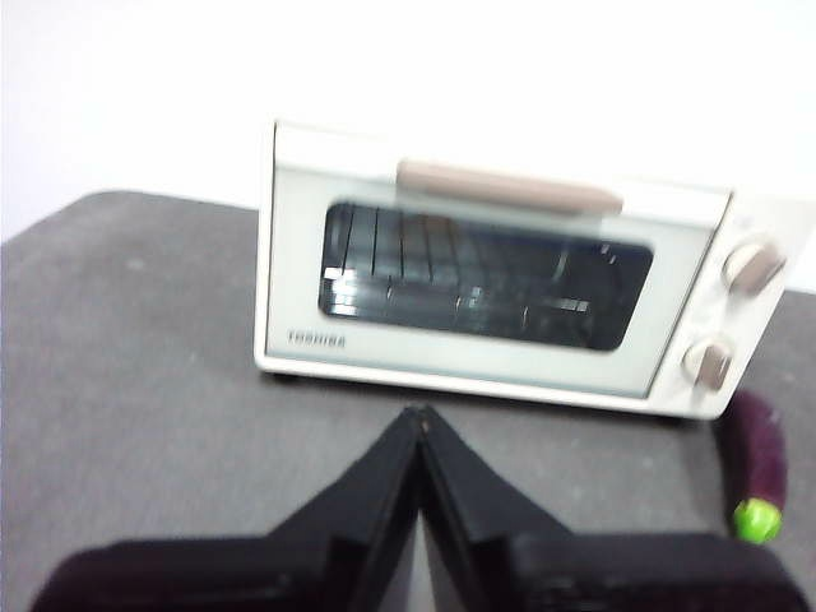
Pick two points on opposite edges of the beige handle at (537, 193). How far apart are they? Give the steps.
True size ≈ 13.7 cm
Edge pixels: (396, 173), (621, 206)
Size in pixels = √((621 - 396)² + (206 - 173)²) = 227 px
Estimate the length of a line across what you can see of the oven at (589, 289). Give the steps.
True size ≈ 35.2 cm
Edge pixels: (258, 244), (770, 314)
Size in pixels = √((770 - 258)² + (314 - 244)²) = 517 px
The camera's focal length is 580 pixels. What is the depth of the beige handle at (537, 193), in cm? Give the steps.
Distance from the camera = focal length × true size / size in pixels = 580 × 13.7 / 227 = 35.0 cm
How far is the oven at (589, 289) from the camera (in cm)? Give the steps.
Distance from the camera = focal length × true size / size in pixels = 580 × 35.2 / 517 = 39.5 cm
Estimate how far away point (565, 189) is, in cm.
34.8
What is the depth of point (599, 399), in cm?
44.0
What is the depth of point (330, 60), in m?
0.700
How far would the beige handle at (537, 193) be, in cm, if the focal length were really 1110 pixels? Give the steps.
Distance from the camera = focal length × true size / size in pixels = 1110 × 13.7 / 227 = 67.0 cm
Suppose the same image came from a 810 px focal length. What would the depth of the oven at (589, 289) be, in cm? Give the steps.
Distance from the camera = focal length × true size / size in pixels = 810 × 35.2 / 517 = 55.1 cm
